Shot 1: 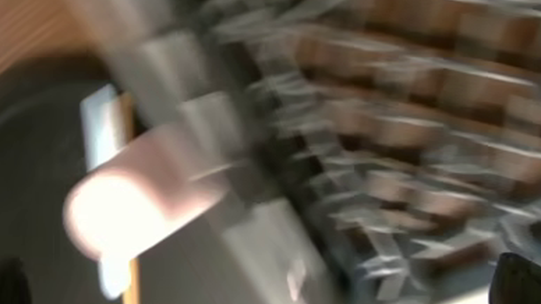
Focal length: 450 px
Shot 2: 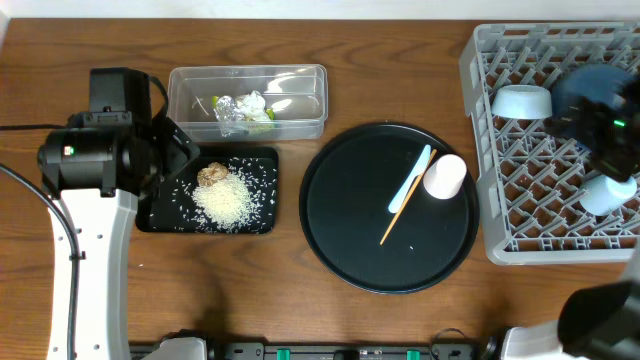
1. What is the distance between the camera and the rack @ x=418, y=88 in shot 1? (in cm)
28.6 centimeters
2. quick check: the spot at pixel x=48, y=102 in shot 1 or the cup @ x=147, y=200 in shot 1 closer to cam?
The cup @ x=147, y=200 in shot 1
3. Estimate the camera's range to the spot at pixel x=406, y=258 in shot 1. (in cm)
30.9 centimeters
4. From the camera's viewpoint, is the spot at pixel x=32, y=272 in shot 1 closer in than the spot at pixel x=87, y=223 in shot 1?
No
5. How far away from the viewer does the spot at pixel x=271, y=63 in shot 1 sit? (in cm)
29.7 centimeters
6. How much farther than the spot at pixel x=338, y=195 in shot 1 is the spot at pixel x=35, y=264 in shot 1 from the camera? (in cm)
11.1 centimeters
